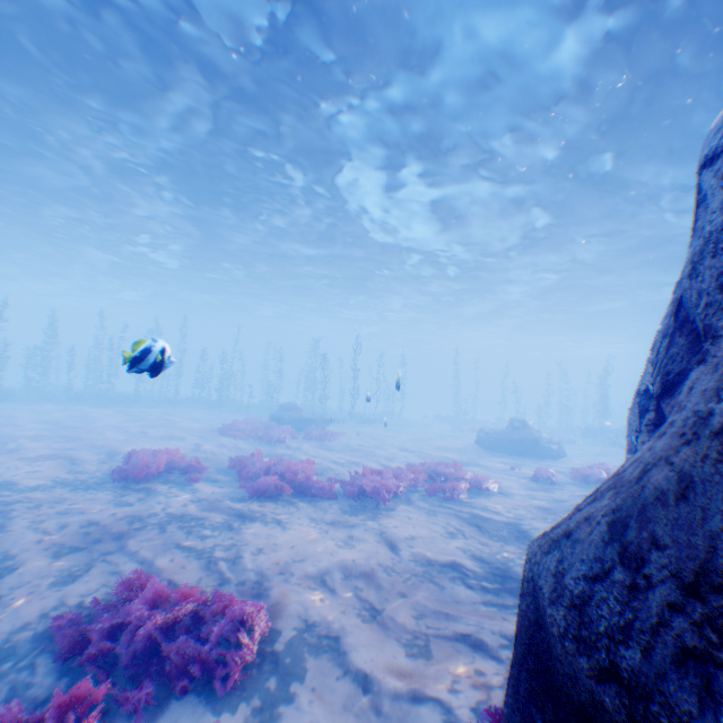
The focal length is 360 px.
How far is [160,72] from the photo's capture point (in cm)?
1172

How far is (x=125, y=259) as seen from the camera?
3231 cm

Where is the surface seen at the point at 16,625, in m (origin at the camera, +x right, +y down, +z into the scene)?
(-4.49, 3.43, 4.70)

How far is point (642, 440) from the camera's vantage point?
4.14 metres

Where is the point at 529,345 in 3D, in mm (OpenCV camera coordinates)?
(28395, -2773, 61188)

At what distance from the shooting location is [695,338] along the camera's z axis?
11.0ft

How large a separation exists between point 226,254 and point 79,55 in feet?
57.7

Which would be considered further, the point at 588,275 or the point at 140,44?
the point at 588,275

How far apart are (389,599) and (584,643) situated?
4122 mm

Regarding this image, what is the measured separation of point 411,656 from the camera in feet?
13.8

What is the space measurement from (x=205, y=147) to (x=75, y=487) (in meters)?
13.8

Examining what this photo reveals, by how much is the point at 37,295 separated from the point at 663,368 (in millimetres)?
73207

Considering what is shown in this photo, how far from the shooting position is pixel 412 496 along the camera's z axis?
1092cm

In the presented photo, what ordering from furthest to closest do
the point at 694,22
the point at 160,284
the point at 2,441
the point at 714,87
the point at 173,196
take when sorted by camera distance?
the point at 160,284, the point at 173,196, the point at 2,441, the point at 714,87, the point at 694,22

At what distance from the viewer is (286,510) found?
8.84 meters

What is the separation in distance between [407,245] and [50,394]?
33.8m

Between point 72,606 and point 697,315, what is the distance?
316 inches

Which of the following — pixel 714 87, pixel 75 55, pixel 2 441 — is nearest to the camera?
pixel 714 87

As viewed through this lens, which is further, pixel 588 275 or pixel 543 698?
pixel 588 275

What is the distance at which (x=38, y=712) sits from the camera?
357 centimetres

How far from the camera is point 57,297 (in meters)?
55.0

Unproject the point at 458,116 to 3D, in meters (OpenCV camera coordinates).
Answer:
(3.34, -8.45, 12.49)

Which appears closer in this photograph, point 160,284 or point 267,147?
point 267,147
